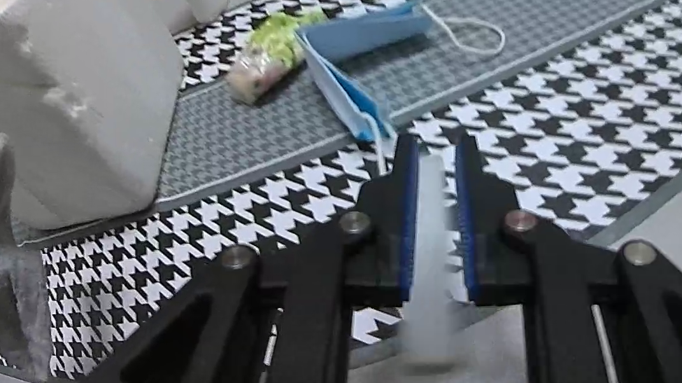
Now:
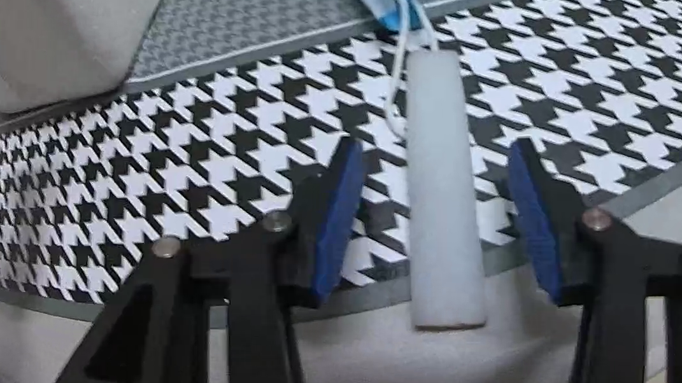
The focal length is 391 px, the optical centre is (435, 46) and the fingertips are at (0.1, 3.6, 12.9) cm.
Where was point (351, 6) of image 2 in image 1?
[334, 121]
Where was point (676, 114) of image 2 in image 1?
[617, 175]
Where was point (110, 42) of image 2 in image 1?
[137, 171]
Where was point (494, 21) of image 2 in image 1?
[453, 120]
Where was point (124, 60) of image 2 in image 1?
[151, 183]
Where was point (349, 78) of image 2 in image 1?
[341, 186]
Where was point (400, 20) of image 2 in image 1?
[373, 134]
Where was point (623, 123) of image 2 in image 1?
[568, 192]
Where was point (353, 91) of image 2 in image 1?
[345, 197]
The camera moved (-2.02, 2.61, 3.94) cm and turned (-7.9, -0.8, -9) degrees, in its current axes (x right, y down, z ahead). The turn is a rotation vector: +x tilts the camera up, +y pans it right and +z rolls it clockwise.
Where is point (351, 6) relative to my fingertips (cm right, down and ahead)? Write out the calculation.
In image 1: (334, 121)
Lens distortion: too large to triangulate
Depth ≈ 20.9 cm
Right of the camera = (x − centre x) × depth / focal length = (351 − 435) × 20.9 / 391 = -4.5 cm
Down from the camera = (y − centre y) × depth / focal length = (6 − 46) × 20.9 / 391 = -2.1 cm
From the fingertips = (right, down, depth) − fingertips = (-4.5, -2.1, 20.9) − (0.1, 3.6, 12.9) = (-4.6, -5.7, 8.0) cm
Between the fingers? no
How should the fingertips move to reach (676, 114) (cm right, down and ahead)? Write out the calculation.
In image 1: (617, 175)
Lens distortion: too large to triangulate
Depth ≈ 14.9 cm
Right of the camera ≈ 10.8 cm
Down from the camera ≈ 3.1 cm
From the fingertips = (right, down, depth) − fingertips = (10.8, 3.1, 14.9) − (0.1, 3.6, 12.9) = (10.7, -0.5, 2.0) cm
Between the fingers? no
